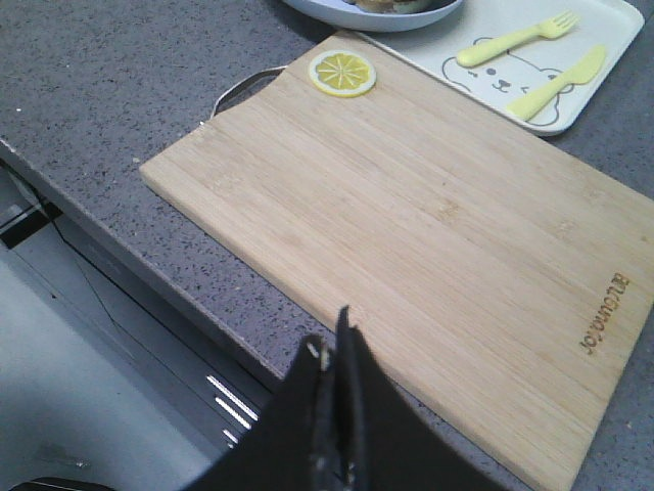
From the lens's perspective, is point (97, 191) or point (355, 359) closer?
point (355, 359)

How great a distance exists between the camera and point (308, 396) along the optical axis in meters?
0.085

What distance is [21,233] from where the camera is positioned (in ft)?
2.016

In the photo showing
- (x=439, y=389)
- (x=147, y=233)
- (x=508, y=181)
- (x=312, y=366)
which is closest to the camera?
(x=312, y=366)

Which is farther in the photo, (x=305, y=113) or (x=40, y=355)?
(x=40, y=355)

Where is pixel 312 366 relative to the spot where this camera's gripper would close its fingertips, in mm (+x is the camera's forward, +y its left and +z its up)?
(-21, 5, 7)

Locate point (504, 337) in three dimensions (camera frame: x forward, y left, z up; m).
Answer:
(0.308, -0.110, -0.063)

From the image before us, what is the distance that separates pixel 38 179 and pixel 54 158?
0.020m

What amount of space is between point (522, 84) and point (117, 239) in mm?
376

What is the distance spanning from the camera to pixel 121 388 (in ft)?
3.649

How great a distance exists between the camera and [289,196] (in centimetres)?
35.5

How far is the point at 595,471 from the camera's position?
0.286 m

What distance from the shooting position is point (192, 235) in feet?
1.142

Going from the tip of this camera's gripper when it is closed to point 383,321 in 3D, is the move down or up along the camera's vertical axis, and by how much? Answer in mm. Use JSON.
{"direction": "down", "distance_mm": 22}

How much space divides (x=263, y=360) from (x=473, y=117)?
0.262 m

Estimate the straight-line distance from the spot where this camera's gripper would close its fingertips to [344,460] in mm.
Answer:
21

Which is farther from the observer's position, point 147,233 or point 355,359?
point 147,233

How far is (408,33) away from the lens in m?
0.499

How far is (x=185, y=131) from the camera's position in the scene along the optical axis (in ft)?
1.317

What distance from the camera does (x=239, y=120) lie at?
1.283ft

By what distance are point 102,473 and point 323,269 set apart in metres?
0.943

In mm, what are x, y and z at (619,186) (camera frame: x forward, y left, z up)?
(388, -226, 36)

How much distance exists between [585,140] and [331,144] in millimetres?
227

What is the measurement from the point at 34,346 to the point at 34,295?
0.437 ft

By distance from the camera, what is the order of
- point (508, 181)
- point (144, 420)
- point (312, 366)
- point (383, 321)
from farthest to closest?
point (144, 420) > point (508, 181) > point (383, 321) > point (312, 366)

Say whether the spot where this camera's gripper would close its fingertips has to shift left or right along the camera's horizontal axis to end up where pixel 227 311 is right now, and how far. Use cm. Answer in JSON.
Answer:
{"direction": "left", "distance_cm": 6.4}

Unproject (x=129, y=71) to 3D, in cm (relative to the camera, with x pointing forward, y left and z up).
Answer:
(43.3, 16.6, 13.9)
